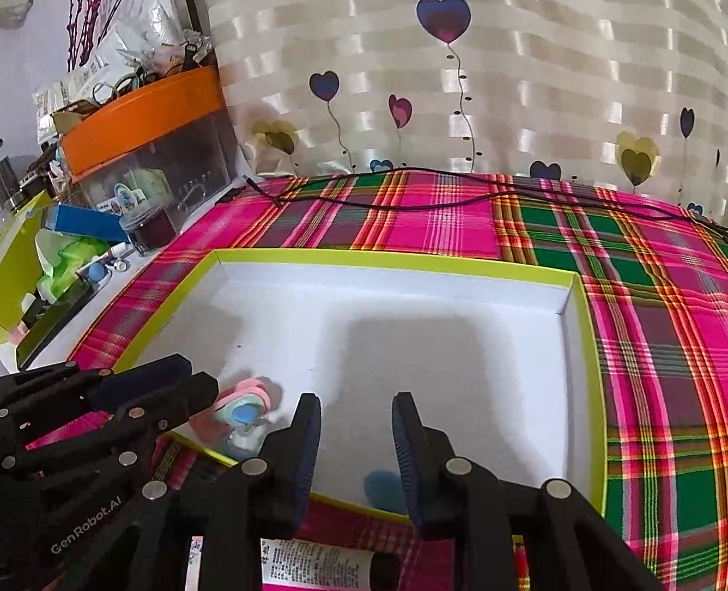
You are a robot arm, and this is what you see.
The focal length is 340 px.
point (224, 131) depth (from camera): 489 mm
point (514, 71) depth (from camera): 302 mm
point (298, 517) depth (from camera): 66 mm
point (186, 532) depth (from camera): 57 mm
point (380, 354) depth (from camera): 199 mm
